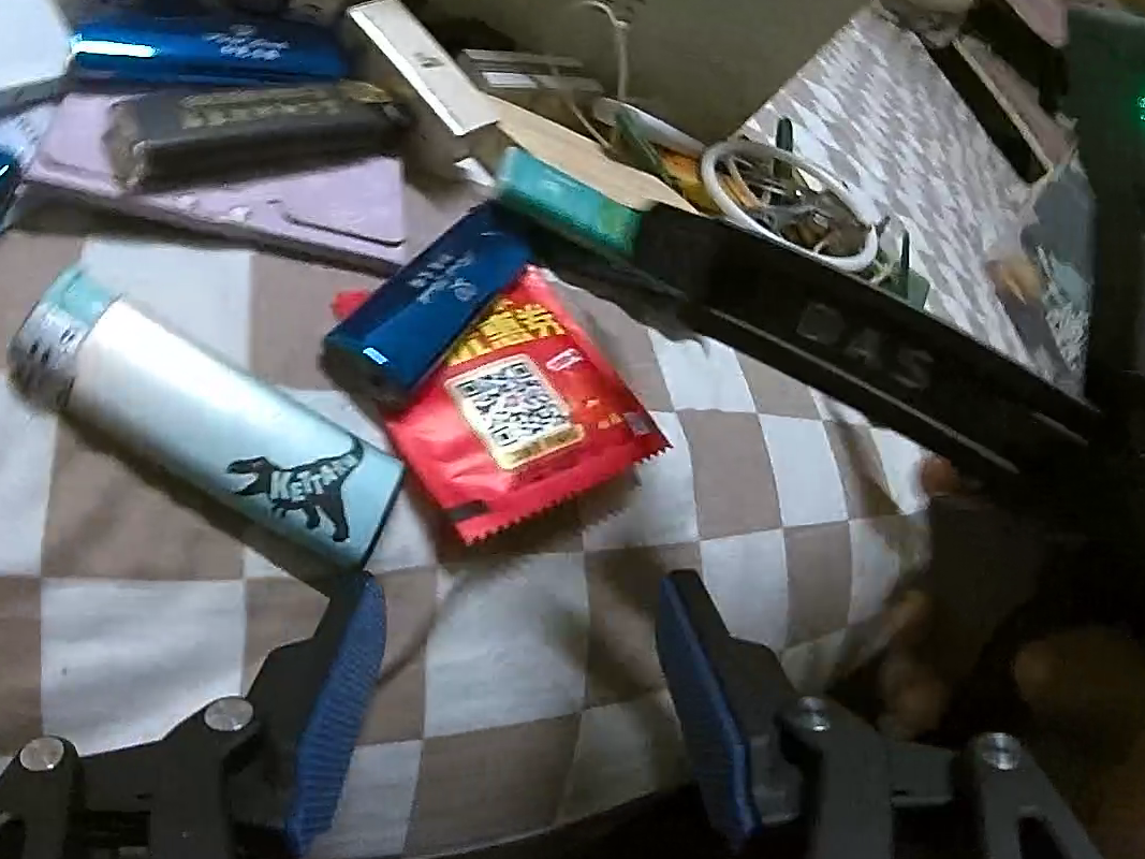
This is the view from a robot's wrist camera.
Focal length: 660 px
**Check this for me: is the blue lighter at pixel (411, 320) narrower than 0.04 m?
A) No
B) Yes**
B

**Choose farther or closer: relative to the camera, which way must the blue lighter at pixel (411, 320) move to reach the checkered bed cover at pixel (77, 586)?
A) closer
B) farther**
A

**To get to the checkered bed cover at pixel (77, 586) in this view, which way must the blue lighter at pixel (411, 320) slide, left or right?
A) left
B) right**
A

